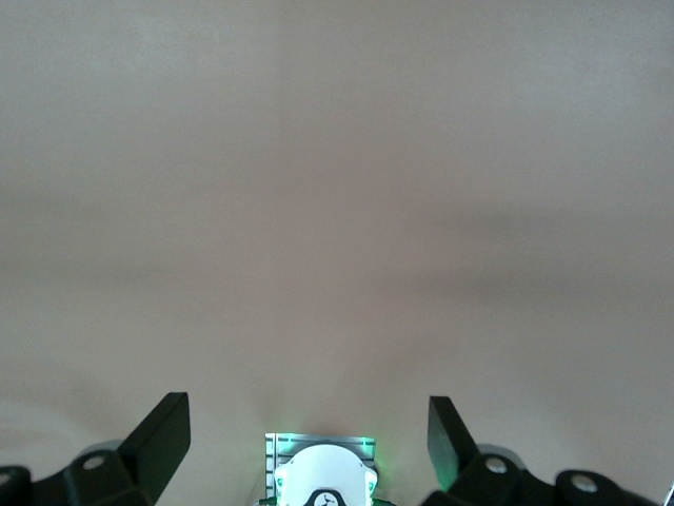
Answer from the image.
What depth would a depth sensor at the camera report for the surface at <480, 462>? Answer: 10.6 centimeters
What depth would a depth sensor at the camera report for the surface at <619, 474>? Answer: 73.1 centimeters
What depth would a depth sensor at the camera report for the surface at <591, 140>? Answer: 54.9 centimeters
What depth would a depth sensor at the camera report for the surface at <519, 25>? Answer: 50.3 centimeters
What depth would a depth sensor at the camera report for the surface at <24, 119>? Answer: 53.9 centimeters
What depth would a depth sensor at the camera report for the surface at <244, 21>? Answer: 50.1 centimeters
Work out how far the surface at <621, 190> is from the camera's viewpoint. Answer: 57.0 centimeters
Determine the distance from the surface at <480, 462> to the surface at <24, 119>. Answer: 67.2 centimeters
